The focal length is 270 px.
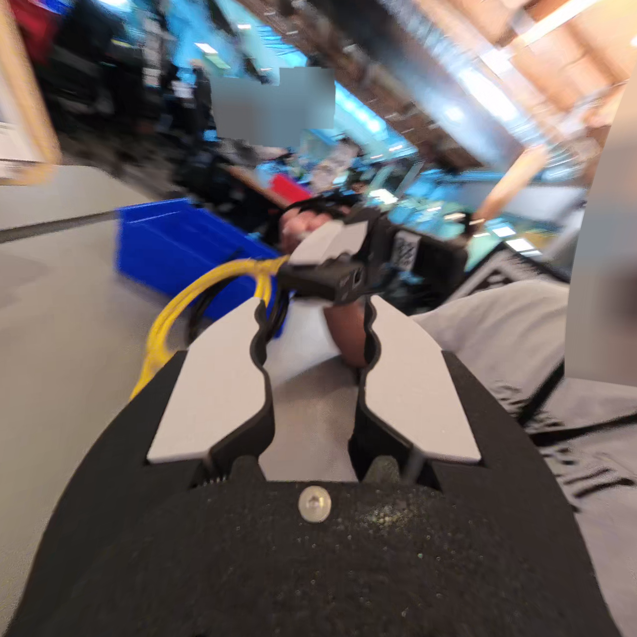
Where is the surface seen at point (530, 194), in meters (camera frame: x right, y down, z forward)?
(3.376, -1.983, 4.266)

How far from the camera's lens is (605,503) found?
0.263 m

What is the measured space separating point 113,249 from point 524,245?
17.521 ft

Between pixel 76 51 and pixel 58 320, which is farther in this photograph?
pixel 76 51

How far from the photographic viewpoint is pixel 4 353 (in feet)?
0.845

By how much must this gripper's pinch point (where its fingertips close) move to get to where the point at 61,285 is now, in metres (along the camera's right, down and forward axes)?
(-0.337, -0.034, 0.209)

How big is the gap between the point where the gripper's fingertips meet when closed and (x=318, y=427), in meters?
0.319

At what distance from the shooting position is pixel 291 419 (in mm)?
392

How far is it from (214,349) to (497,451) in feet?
0.279

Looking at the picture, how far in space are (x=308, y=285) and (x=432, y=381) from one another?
0.128 meters

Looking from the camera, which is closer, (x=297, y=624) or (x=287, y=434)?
(x=297, y=624)

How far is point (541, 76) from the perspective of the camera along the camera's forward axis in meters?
3.051

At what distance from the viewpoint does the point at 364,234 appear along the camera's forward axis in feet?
0.817

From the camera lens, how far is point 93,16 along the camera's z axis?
1748 millimetres

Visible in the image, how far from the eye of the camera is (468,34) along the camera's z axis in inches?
111.09

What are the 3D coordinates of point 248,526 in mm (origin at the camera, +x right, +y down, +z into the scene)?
(-12, 36, 46)

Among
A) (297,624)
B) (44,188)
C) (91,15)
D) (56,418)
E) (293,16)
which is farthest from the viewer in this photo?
(293,16)

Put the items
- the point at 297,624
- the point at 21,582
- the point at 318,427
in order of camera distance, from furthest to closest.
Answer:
the point at 318,427 → the point at 21,582 → the point at 297,624

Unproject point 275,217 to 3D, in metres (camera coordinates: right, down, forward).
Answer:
(-0.298, -0.701, 1.855)

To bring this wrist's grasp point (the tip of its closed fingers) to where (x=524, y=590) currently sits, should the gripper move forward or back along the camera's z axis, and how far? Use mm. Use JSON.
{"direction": "back", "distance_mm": 104}

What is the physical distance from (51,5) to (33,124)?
130.51 inches

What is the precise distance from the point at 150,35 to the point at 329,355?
194.8cm

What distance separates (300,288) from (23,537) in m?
0.254

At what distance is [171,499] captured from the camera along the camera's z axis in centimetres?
5.2

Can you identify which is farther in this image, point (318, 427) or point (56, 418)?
point (318, 427)

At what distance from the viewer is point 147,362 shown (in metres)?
0.213

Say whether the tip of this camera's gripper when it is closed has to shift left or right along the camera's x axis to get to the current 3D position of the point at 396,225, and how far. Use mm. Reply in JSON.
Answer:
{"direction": "right", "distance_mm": 86}
